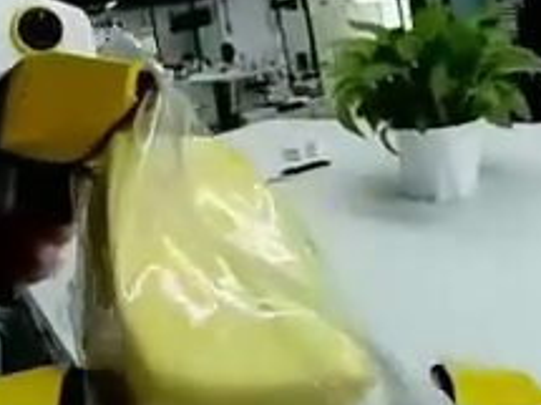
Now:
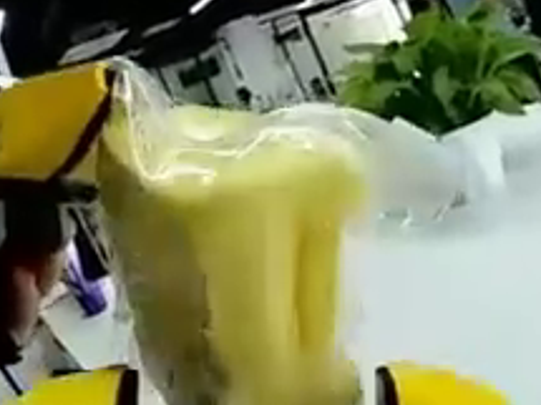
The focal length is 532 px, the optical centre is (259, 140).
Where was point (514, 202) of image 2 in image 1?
[482, 208]
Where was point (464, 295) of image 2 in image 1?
[418, 285]
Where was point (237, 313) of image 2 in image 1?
moved
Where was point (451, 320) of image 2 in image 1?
[402, 307]
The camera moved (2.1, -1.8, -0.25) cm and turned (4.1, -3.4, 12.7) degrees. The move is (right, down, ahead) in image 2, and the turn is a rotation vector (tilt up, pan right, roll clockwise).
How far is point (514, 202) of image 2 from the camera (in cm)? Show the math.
In image 1: (482, 208)
Lens distortion: too large to triangulate
Estimated depth ≈ 74.0 cm
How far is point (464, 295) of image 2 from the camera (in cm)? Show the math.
In image 1: (418, 285)
Lens distortion: too large to triangulate
Estimated depth ≈ 56.7 cm
